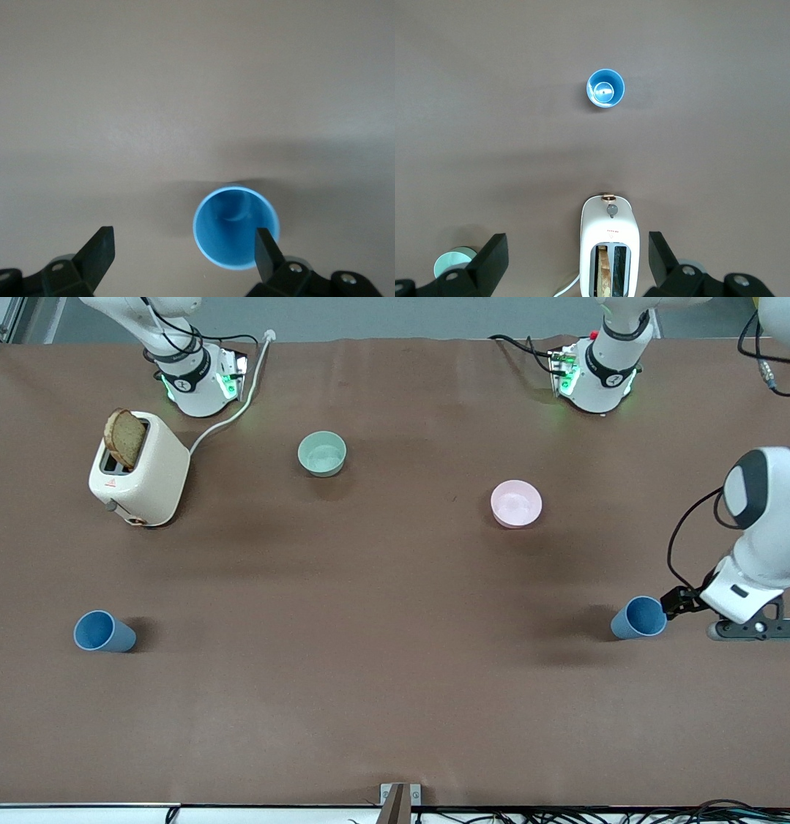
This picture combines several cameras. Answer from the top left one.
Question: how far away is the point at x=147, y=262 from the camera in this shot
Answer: around 34.9 cm

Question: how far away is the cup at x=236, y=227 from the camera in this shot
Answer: around 31.0 cm

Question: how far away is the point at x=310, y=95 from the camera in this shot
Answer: around 32.2 cm

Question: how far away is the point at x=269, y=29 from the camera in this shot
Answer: around 32.4 cm

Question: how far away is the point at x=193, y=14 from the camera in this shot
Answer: around 33.3 cm

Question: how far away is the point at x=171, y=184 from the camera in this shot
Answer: around 34.3 cm

